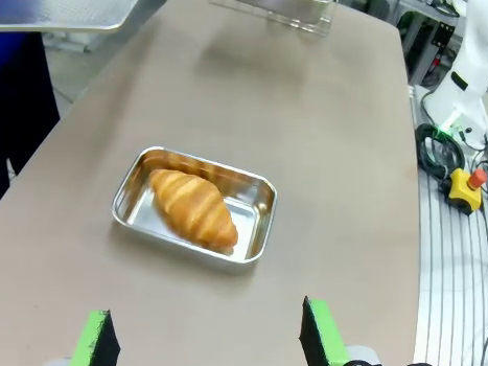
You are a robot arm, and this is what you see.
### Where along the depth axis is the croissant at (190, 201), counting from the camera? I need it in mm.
It's about 466 millimetres away.

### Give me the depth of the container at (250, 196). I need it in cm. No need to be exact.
The camera is 51 centimetres from the container at (250, 196).

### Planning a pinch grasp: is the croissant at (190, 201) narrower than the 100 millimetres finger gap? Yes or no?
yes

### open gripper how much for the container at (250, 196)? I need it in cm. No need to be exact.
Close to 12 centimetres.

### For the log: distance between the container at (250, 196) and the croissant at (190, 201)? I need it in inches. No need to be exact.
Close to 4 inches.

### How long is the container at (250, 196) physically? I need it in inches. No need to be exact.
Around 8 inches long.

